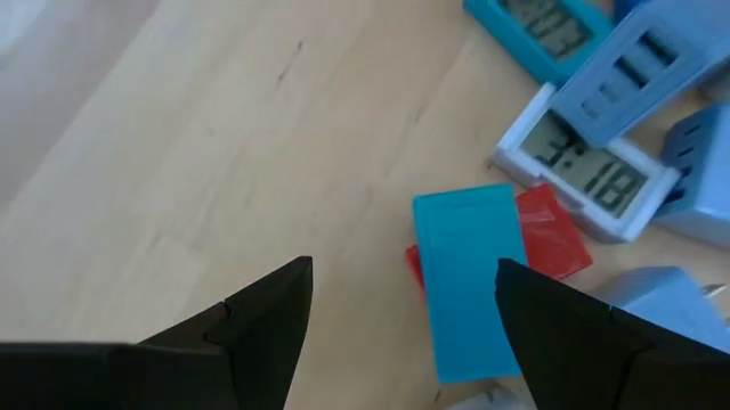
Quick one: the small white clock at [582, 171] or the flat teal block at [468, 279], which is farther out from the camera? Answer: small white clock
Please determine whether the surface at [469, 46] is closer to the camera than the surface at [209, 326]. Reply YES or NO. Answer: NO
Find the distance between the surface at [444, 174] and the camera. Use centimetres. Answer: 16.0
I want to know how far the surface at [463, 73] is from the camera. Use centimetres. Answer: 16.8
